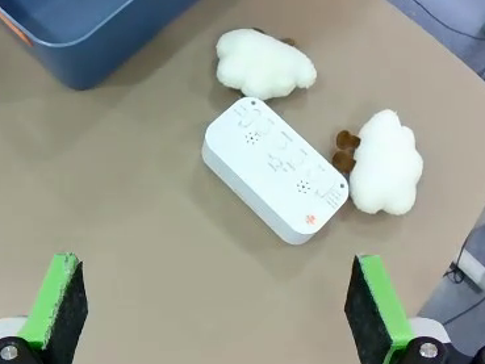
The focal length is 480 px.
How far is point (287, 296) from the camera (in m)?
0.415
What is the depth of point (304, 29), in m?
0.530
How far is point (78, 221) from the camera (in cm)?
43.5
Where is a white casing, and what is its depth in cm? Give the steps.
Position in the image: (287, 183)
Edges: (219, 117), (327, 221)
Span in the image = √((327 − 219)² + (221 − 117)²) = 150 px
Physical span ≈ 13.3 cm
Distance = focal length × physical span ÷ span in the image = 480 × 13.3 ÷ 150 = 42.6 cm
